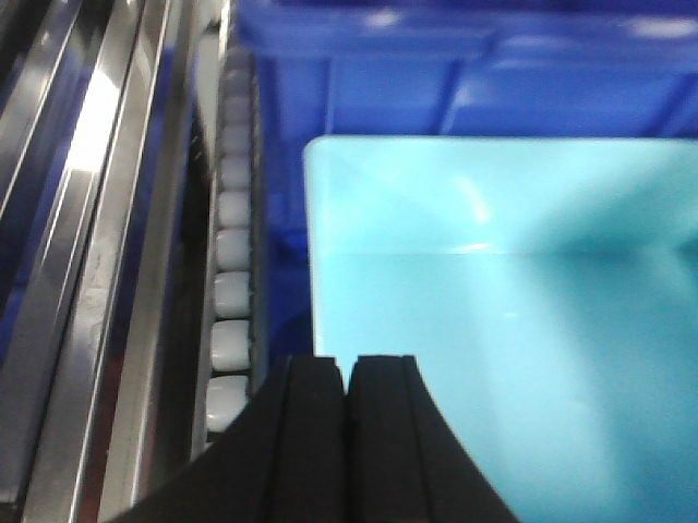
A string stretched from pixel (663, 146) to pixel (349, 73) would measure 19.3 centimetres.
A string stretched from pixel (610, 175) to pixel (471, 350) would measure 13.5 centimetres.
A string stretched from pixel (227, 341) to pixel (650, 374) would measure 25.8 centimetres.
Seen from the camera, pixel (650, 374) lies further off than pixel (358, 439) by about 24.3 centimetres.
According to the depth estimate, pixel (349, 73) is 27.6 centimetres from the camera.
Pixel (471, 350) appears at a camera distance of 32.6 centimetres.
